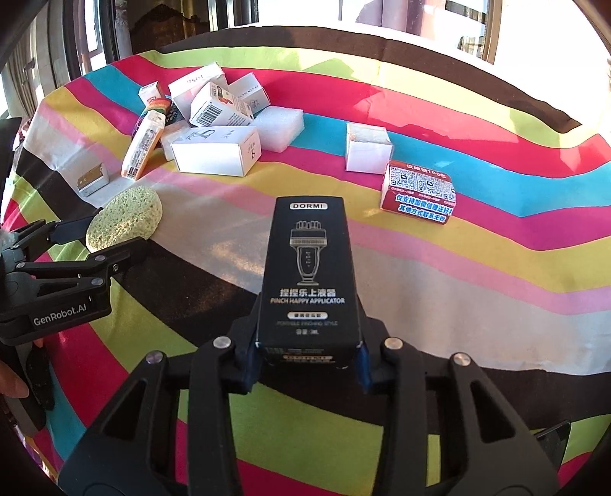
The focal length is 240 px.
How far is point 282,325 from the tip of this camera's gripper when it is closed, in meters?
0.044

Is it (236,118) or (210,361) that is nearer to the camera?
(210,361)

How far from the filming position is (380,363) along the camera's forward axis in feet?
0.237

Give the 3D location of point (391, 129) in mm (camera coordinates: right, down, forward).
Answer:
(106, -141, 255)

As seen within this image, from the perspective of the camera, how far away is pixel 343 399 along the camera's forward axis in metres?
0.097

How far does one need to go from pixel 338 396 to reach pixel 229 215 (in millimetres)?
148

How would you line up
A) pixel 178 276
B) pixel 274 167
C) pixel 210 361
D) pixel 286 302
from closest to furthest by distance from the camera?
pixel 210 361 < pixel 286 302 < pixel 178 276 < pixel 274 167

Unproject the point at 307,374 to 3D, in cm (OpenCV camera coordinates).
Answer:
(0.1, 6.6, 10.6)

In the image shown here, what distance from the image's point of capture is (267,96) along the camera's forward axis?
27.3 cm

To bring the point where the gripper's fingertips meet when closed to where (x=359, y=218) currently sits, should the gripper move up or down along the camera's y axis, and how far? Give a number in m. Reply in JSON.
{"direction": "up", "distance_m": 0.056}

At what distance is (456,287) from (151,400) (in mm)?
173

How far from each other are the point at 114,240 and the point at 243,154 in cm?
13.9

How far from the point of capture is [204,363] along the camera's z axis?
0.066m

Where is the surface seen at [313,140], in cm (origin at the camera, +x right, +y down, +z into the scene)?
(0.8, -11.7, 25.0)

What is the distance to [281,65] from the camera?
27.0 centimetres

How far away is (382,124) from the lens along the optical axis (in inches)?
10.10

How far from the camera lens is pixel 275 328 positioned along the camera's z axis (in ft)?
0.280

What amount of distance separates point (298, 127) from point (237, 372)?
257 millimetres

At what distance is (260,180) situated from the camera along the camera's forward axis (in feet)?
0.678

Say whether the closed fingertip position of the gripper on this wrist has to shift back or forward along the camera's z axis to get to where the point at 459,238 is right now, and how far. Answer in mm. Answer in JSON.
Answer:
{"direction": "forward", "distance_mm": 32}

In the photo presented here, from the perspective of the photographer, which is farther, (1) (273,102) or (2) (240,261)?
(1) (273,102)

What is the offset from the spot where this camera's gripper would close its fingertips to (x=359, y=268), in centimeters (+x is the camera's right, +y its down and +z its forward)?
(3.2, -2.1, 1.8)

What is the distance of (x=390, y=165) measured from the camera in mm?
173

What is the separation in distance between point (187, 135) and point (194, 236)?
0.410 ft

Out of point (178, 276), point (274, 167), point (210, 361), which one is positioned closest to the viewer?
point (210, 361)

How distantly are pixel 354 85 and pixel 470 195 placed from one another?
199 millimetres
